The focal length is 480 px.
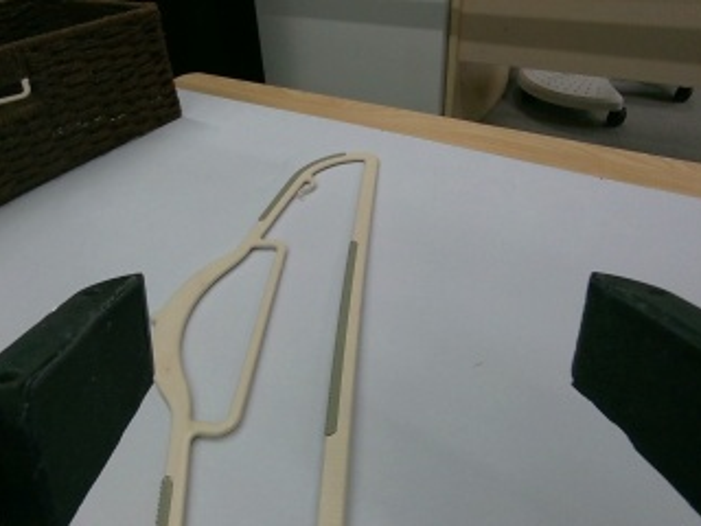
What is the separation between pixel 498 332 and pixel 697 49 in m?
1.26

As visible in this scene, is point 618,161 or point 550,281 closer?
point 550,281

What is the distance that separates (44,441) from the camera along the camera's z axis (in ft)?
0.20

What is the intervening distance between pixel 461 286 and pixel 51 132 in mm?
392

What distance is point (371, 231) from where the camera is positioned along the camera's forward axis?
35.1cm

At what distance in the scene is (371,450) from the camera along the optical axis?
0.729 ft

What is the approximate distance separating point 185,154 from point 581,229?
35.8 cm

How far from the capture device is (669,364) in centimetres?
7.6

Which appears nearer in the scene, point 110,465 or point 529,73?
point 110,465

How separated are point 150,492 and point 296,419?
0.243 feet

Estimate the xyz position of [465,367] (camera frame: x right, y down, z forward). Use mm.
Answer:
(60, 55, 255)

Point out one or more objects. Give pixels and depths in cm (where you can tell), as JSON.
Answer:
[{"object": "basket", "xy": [20, 121], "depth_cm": 39.8}, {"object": "flat hanger", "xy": [351, 288]}]

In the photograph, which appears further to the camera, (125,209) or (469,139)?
(469,139)

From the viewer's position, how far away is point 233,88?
629 mm

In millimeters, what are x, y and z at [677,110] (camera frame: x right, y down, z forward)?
(1161, -542, 1761)

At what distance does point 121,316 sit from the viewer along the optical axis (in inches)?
3.21

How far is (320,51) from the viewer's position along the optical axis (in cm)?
158.3

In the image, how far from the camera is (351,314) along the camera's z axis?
284 millimetres
